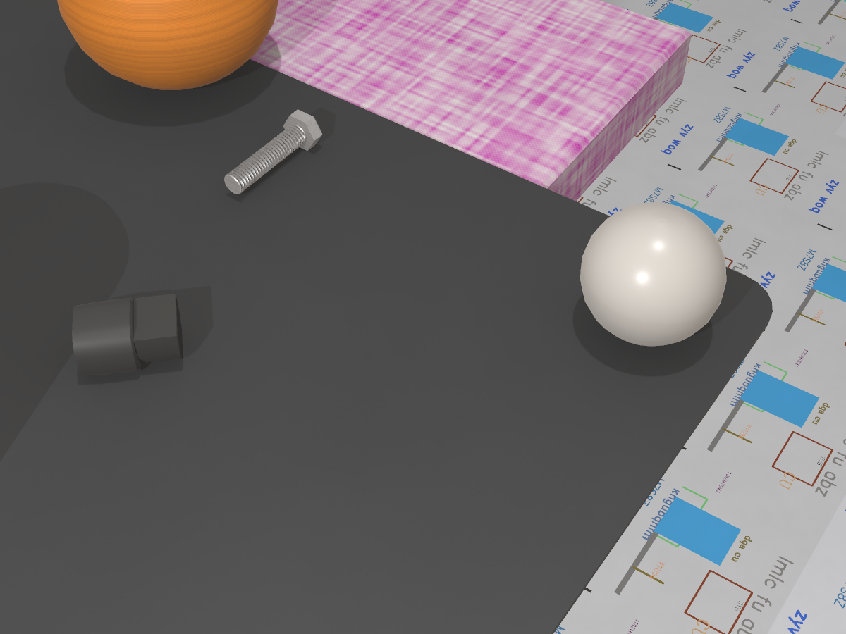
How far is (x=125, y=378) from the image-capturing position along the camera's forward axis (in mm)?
369

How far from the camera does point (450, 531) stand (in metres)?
0.332

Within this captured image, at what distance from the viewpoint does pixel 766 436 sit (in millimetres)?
1228

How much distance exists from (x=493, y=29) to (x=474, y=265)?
0.457 ft

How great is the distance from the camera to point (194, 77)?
0.443 metres

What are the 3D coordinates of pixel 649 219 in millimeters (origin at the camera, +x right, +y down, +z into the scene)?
(65, -28, 355)

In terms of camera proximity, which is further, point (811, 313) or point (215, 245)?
point (811, 313)

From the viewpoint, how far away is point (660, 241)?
0.350 m

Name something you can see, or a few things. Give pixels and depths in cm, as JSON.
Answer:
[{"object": "bolt", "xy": [275, 151], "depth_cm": 42.8}]

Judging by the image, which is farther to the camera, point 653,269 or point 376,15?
point 376,15

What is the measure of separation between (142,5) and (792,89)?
1354mm

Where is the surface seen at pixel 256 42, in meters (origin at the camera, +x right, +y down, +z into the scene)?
(-0.060, -0.099, 0.449)

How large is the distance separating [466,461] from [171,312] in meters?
0.098

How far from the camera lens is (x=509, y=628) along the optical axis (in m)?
0.312

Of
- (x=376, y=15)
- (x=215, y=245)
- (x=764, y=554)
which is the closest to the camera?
(x=215, y=245)

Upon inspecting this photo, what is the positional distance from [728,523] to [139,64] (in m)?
0.866

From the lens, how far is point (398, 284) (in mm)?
397

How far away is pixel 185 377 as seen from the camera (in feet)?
1.211
